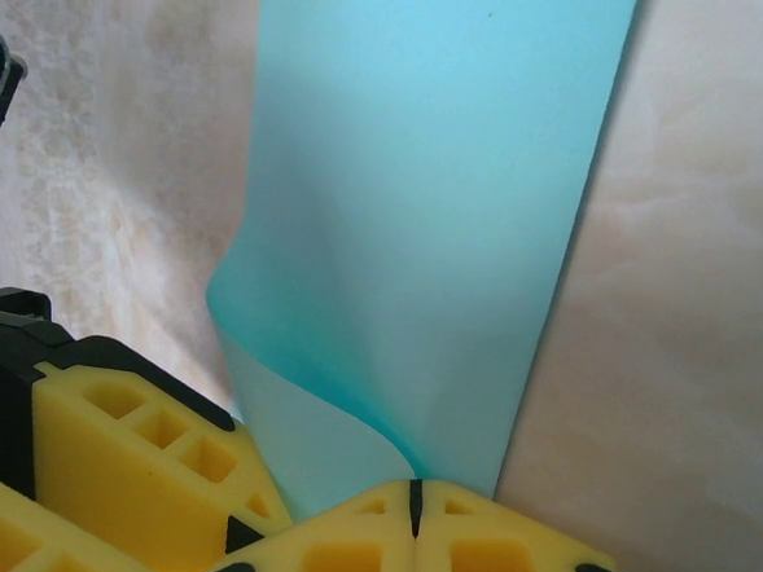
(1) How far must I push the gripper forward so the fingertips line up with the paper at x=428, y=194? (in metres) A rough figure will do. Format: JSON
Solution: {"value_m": 0.02}
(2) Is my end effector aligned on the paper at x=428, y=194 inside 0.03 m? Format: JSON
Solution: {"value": false}
